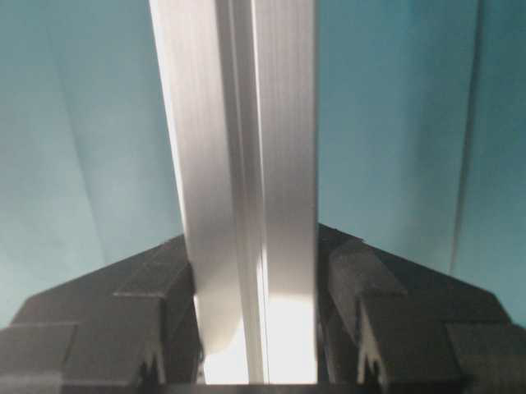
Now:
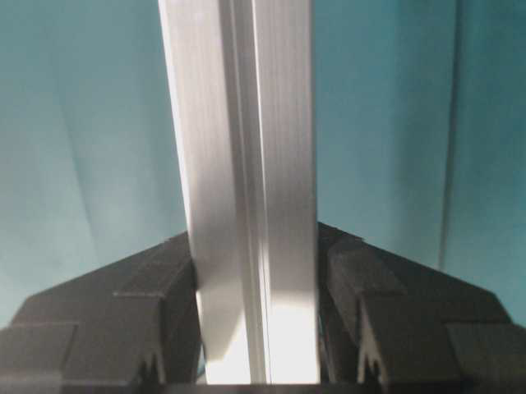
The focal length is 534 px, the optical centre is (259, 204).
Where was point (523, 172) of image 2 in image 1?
out of view
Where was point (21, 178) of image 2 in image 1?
[21, 164]
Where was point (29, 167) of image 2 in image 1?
[28, 152]
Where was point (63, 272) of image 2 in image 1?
[64, 259]
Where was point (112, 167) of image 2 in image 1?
[114, 154]
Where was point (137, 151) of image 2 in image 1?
[140, 138]
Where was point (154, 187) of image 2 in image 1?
[158, 175]
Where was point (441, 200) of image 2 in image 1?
[455, 195]
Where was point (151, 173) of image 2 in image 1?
[154, 161]
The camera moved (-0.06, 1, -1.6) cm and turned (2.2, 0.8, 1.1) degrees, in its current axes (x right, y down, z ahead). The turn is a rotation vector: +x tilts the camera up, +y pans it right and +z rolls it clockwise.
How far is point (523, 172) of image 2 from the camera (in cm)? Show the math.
In image 1: out of view, so can't triangulate
Depth by eye ≈ 45.9 cm
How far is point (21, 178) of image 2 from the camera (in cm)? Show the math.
In image 1: (21, 164)
Lens distortion: small
Corrected for the turn = (21, 164) rotated by (-2.2, -0.8, -1.1) degrees = (12, 189)
Parallax in y = 189 - 178 = 11 px
Pixels from centre = 189 - 204 = -15 px
Depth = (focal length · move down - pixels from centre · move ahead) / parallax = (534 · 1 - (-15) · (-1.6)) / 11 = (534 - 24) / 11 = 510 / 11 = 46.4 cm
